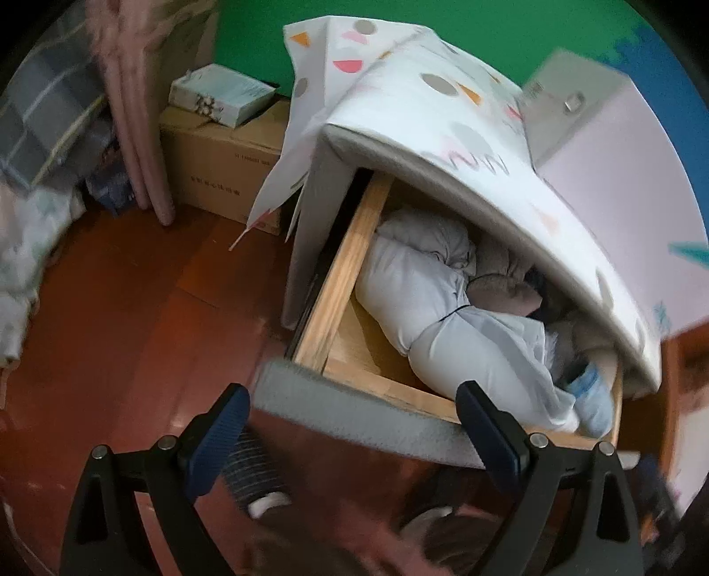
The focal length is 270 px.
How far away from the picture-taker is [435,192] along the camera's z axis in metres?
0.11

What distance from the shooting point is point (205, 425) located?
73 millimetres

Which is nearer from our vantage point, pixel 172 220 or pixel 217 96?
pixel 217 96

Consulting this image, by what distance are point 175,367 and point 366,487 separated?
17.58 inches

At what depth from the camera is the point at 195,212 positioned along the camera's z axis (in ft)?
1.73

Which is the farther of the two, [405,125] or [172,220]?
[172,220]

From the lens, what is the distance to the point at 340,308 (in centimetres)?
14.3

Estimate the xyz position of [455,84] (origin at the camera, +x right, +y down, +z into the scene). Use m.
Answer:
(0.088, -0.182, 0.157)

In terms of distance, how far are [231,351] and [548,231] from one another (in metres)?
0.50

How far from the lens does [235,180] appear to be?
42.4cm

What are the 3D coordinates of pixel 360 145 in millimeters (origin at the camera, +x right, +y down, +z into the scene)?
(5, -70, 105)

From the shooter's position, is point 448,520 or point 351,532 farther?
point 351,532

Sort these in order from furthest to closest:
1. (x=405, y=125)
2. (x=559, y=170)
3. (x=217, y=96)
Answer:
(x=217, y=96), (x=559, y=170), (x=405, y=125)

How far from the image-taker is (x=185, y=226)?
0.51 metres

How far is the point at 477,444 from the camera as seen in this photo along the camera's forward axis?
8.2 centimetres

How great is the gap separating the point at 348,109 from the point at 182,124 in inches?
16.95

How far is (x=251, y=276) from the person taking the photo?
525 millimetres

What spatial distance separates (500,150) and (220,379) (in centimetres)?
52.0

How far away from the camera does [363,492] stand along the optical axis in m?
0.46

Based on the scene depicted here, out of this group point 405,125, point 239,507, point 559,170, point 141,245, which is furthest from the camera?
point 141,245

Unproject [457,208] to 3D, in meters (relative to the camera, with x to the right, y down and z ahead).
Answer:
(0.052, -0.046, 0.117)

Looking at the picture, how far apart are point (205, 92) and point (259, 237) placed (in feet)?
1.10

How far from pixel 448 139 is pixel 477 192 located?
0.124ft
